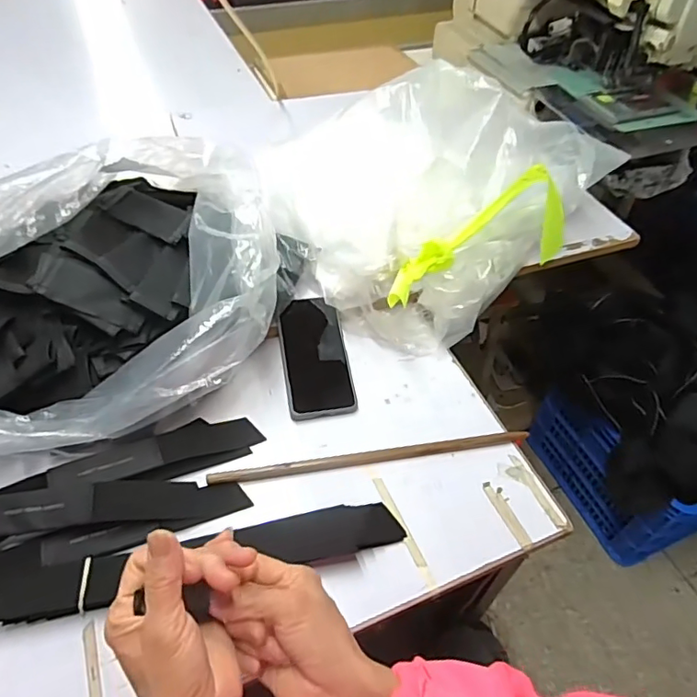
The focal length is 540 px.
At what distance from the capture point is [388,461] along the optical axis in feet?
1.904

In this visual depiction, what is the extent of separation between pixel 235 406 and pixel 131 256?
0.202 m

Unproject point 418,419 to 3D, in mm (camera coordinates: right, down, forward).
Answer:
(81, 82, 613)

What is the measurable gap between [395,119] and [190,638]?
1.883 feet

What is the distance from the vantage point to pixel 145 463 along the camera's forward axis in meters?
0.544

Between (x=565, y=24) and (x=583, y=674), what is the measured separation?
1.288 metres

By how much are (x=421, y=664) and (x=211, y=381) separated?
1.093 feet

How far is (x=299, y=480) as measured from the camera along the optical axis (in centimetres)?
56.6

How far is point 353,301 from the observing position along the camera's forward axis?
0.690 m

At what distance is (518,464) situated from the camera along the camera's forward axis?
0.579m

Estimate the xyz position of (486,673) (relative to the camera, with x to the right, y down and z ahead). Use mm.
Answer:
(93, 218, 357)

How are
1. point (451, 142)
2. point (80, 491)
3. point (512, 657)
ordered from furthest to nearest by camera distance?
point (512, 657)
point (451, 142)
point (80, 491)

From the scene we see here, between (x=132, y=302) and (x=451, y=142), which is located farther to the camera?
(x=451, y=142)

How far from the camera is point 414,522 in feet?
1.758

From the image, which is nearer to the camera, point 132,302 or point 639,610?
point 132,302

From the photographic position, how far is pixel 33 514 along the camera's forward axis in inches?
19.52

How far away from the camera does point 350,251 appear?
642mm

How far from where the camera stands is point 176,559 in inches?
12.56

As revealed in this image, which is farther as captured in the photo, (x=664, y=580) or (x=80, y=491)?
(x=664, y=580)

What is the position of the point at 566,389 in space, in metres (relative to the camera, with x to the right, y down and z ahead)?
(0.510, 0.096, 1.245)

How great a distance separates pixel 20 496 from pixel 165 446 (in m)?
0.134

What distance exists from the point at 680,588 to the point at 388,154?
46.95 inches

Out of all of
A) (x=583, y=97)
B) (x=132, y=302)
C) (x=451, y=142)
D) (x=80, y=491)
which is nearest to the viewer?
(x=80, y=491)
